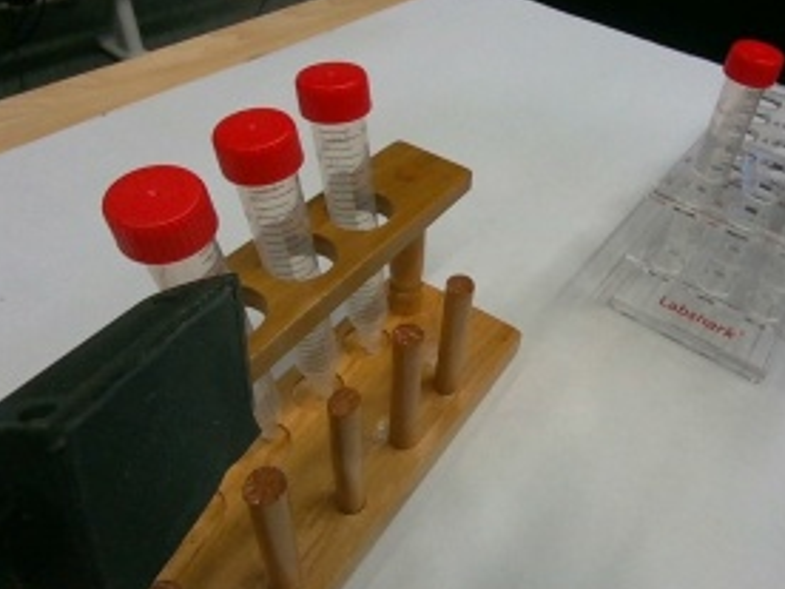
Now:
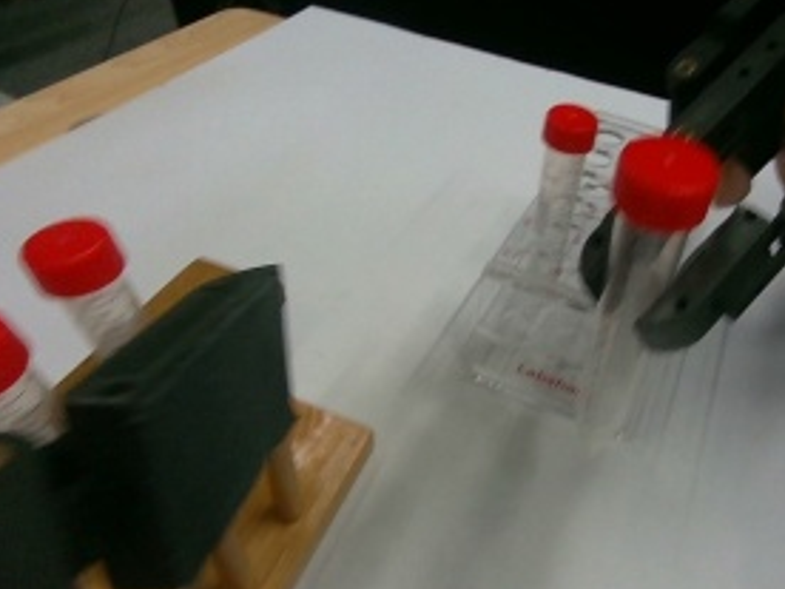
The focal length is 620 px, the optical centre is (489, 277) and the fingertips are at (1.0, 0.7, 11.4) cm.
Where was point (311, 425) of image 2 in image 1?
[472, 313]
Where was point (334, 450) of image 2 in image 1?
[486, 340]
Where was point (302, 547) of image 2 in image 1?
[455, 418]
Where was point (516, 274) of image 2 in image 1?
[678, 199]
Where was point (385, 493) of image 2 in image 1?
[527, 391]
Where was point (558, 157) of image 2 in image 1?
[735, 91]
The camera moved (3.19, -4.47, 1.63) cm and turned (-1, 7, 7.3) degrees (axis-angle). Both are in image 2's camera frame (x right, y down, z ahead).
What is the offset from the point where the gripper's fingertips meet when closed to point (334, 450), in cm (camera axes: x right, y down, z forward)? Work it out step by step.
Same point in image 1: (486, 340)
Lens distortion: small
With the camera's turn undone = (486, 340) rotated by (1, -7, -7.3) degrees = (418, 334)
Disparity in y = 334 - 450 = -116 px
Pixels from centre = 334 - 277 = 57 px
Depth = (focal length * move down - pixels from centre * move ahead) / disparity = (620 * (-4.47) - 57 * 1.63) / (-116) = (-2771.4 - 92.91) / (-116) = -2864.31 / (-116) = 24.7 cm
Right of the camera = (x - centre x) * depth / focal length = (334 - 489) * 24.7 / 620 = -6.2 cm
Down from the camera = (y - centre y) * depth / focal length = (450 - 277) * 24.7 / 620 = 6.9 cm
From the fingertips = (right, down, depth) - fingertips = (-6.2, 6.9, 24.7) - (1.0, 0.7, 11.4) = (-7.2, 6.2, 13.3) cm
Between the fingers? no
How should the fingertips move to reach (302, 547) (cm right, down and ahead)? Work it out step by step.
Same point in image 1: (455, 418)
Lens distortion: small
With the camera's turn undone = (455, 418) rotated by (1, -7, -7.3) degrees = (396, 416)
Disparity in y = 416 - 547 = -131 px
Pixels from centre = 416 - 277 = 139 px
Depth = (focal length * move down - pixels from centre * move ahead) / disparity = (620 * (-4.47) - 139 * 1.63) / (-131) = (-2771.4 - 226.57) / (-131) = -2997.97 / (-131) = 22.9 cm
Right of the camera = (x - centre x) * depth / focal length = (302 - 489) * 22.9 / 620 = -6.9 cm
Down from the camera = (y - centre y) * depth / focal length = (547 - 277) * 22.9 / 620 = 10.0 cm
From the fingertips = (right, down, depth) - fingertips = (-6.9, 10.0, 22.9) - (1.0, 0.7, 11.4) = (-7.9, 9.3, 11.5) cm
Between the fingers? no
